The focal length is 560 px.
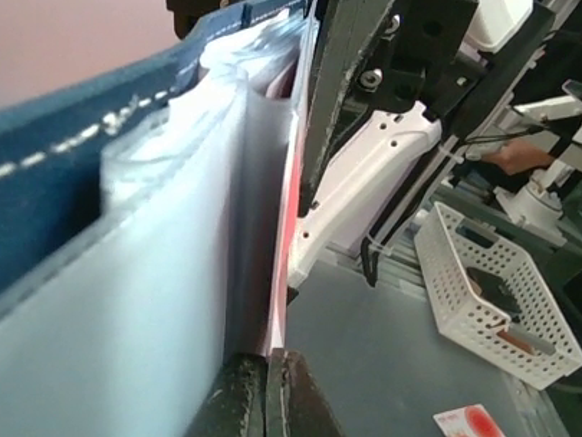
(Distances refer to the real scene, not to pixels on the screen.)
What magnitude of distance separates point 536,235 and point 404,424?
86.4cm

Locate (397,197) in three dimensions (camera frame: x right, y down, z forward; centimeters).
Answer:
(15.5, -3.1, 83.4)

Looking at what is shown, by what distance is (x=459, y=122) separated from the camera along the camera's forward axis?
48.4cm

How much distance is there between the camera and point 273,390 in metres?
0.08

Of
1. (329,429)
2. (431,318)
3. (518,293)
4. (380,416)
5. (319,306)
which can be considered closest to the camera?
(329,429)

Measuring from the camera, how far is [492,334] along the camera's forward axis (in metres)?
0.81

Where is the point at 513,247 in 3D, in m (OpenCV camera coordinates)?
(0.409, 0.053, 1.061)

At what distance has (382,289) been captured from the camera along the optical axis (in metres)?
0.86

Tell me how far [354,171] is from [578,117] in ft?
1.43

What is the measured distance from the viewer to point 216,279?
8.1 cm

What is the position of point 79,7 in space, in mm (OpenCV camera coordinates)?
(-257, -256, 655)

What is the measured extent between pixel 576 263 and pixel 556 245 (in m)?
0.91

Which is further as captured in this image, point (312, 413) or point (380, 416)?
point (380, 416)

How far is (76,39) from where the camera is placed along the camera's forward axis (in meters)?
0.68

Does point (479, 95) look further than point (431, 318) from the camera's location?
No

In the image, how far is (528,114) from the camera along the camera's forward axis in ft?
2.44

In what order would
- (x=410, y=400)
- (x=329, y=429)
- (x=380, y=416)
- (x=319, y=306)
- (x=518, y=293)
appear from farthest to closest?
(x=518, y=293), (x=319, y=306), (x=410, y=400), (x=380, y=416), (x=329, y=429)

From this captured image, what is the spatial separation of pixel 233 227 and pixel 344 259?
79.1cm

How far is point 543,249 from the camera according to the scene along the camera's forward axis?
1390 millimetres

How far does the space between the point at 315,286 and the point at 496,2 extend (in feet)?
1.53

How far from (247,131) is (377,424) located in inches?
24.00

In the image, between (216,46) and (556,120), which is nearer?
(216,46)

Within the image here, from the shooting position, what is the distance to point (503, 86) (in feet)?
1.55
